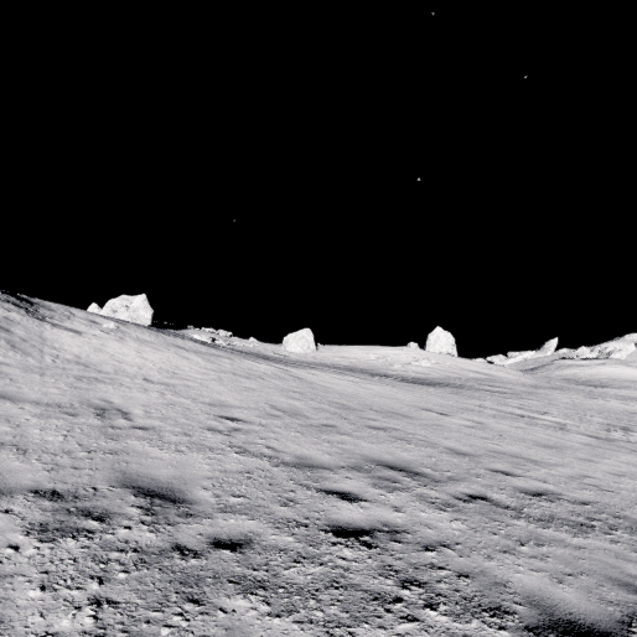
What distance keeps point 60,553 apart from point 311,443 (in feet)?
16.1

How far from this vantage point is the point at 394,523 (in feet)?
15.3

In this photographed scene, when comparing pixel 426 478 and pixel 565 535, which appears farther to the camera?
pixel 426 478

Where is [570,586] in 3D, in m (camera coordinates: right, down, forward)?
(2.54, 2.72, 3.62)

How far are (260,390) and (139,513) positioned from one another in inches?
334

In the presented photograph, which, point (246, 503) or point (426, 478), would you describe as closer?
point (246, 503)

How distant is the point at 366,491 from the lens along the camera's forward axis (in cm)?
562

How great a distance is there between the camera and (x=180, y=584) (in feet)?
10.2

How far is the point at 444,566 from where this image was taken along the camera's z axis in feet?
12.4

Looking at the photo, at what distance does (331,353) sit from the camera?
3810cm

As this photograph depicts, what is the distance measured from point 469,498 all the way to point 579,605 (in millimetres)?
2560

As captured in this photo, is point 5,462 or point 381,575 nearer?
point 381,575

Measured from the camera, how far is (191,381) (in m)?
12.3

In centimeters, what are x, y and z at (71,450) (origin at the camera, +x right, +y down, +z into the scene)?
(-342, 189, 571)

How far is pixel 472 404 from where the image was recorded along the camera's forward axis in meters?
17.5

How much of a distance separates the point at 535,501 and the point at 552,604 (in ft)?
10.7

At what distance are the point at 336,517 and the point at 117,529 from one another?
2320mm

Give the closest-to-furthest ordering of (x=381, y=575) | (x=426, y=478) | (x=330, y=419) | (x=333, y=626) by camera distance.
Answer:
(x=333, y=626) → (x=381, y=575) → (x=426, y=478) → (x=330, y=419)

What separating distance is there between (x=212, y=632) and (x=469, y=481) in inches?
213

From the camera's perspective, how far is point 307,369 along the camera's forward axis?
20524 mm

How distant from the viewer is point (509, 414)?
53.0 ft

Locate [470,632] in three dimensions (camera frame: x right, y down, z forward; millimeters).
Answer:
(1180, 2451, 2825)

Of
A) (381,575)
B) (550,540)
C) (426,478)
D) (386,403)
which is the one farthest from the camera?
(386,403)
